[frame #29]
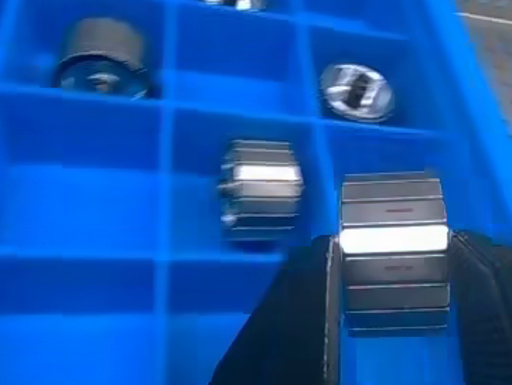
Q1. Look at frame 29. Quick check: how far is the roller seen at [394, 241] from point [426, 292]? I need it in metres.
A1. 0.012 m

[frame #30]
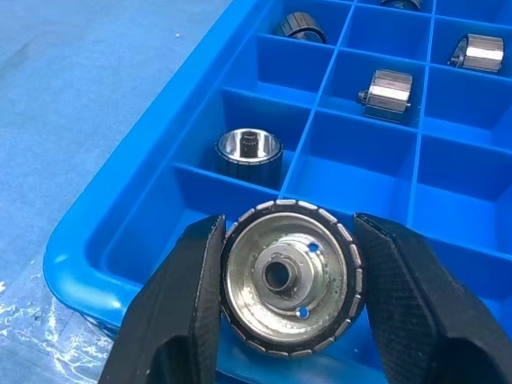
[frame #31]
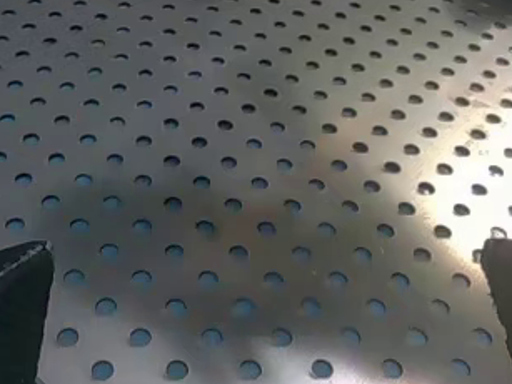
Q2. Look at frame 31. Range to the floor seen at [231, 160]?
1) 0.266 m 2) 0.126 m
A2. 1)

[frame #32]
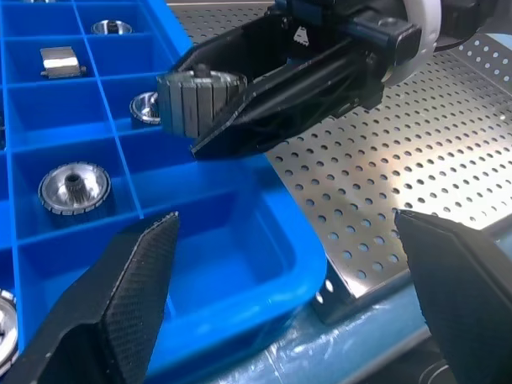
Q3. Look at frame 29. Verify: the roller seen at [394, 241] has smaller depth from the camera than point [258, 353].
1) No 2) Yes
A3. 1)

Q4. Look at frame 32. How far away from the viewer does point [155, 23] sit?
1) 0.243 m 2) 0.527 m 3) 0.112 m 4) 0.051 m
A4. 1)

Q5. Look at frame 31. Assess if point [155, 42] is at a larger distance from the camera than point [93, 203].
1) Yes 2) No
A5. 1)

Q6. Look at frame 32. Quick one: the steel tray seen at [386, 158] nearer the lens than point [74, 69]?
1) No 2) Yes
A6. 1)

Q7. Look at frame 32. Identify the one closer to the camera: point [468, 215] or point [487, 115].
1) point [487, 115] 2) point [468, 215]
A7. 2)

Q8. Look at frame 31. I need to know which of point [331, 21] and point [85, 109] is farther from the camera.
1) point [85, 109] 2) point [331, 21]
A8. 2)

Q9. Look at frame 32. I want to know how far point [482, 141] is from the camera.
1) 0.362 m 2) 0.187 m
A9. 1)

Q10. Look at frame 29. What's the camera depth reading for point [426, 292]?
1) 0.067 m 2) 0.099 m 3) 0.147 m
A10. 2)

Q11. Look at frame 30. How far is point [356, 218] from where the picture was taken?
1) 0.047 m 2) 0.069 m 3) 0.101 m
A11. 3)

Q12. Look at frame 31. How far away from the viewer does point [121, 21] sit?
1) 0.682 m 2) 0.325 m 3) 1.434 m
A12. 2)

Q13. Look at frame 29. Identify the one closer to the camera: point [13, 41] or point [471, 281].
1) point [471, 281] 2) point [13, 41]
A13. 1)

